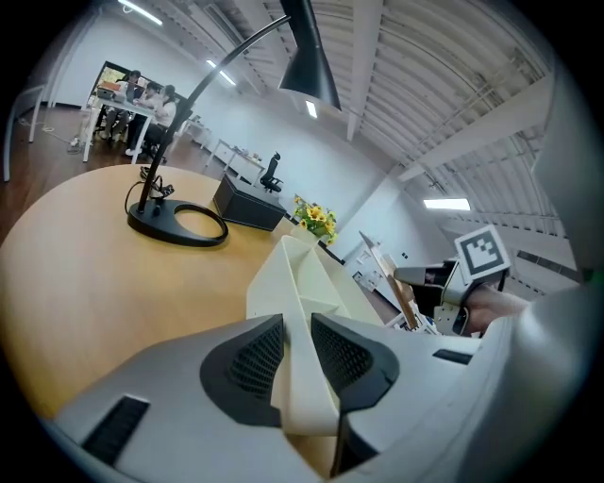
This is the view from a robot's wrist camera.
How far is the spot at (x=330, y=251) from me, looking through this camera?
436 cm
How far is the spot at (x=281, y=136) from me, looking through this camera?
394 cm
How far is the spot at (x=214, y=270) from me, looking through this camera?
23 cm
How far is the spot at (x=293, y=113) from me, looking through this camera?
370 cm
